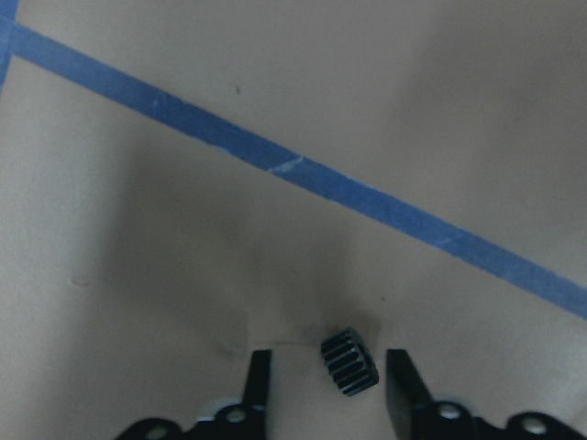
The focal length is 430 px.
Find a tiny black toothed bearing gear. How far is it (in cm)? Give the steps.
Pixel: (349, 362)
Edge pixels: (334, 335), (363, 390)
Apparent span = √((363 − 334)² + (390 − 335)²) = 62 px
Actual span ≈ 2.1 cm
Distance from the camera = focal length × actual span / apparent span = 430 × 2.1 / 62 = 14.6 cm
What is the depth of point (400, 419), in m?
0.134
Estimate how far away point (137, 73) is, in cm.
14.0
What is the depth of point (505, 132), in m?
0.139
